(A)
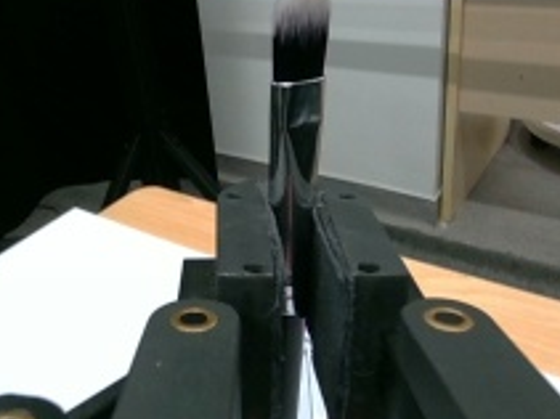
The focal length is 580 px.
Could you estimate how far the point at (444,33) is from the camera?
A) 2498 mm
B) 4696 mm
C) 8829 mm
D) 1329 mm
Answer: D
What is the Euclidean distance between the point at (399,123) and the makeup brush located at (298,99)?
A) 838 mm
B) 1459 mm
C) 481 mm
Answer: B
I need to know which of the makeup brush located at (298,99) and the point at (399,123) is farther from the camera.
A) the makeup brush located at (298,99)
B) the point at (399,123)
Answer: B
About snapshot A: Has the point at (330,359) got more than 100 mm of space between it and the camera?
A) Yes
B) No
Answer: B
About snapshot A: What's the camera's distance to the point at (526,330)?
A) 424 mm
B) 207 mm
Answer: A
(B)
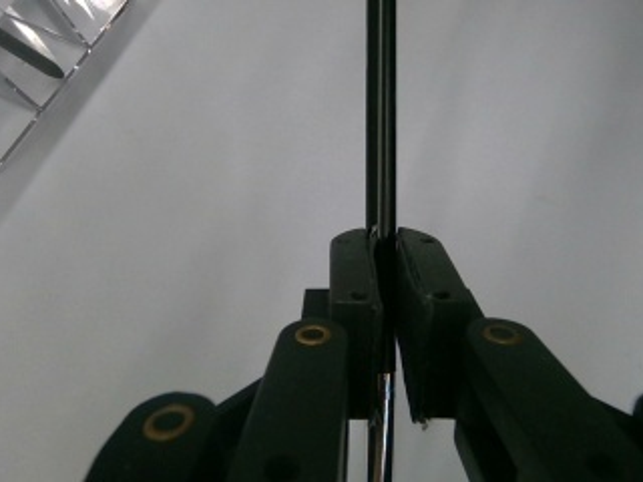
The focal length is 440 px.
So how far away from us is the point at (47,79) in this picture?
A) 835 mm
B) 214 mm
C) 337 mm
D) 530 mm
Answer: B
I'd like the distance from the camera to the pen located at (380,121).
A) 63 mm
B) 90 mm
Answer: B
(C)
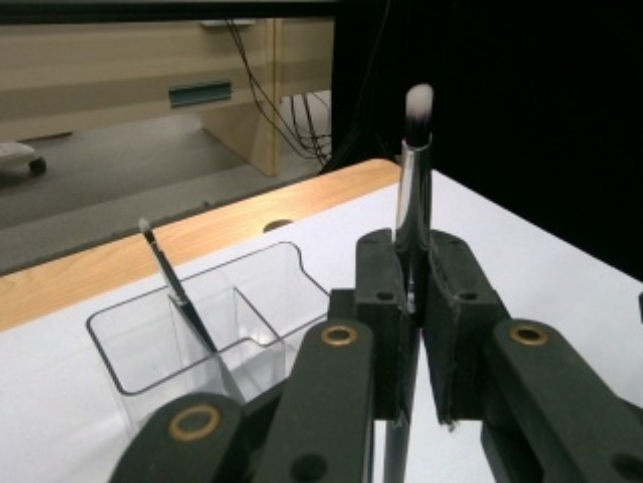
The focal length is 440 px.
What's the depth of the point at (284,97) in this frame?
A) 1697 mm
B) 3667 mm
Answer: A
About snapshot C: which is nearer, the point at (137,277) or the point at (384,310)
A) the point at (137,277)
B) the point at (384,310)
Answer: B
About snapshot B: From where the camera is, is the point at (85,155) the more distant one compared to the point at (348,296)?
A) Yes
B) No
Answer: A
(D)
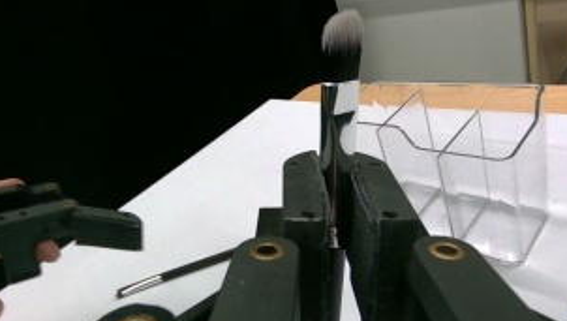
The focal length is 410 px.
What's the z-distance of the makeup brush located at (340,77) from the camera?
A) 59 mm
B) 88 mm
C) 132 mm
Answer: B
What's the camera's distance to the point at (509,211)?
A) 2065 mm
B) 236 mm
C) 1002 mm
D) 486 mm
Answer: B
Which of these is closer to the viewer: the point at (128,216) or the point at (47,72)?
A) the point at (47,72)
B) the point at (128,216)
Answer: B
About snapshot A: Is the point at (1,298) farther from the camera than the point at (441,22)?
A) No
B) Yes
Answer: A
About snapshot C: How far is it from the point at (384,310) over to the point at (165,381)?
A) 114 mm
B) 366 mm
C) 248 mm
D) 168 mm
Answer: D
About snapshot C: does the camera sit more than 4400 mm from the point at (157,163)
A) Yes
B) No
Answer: B
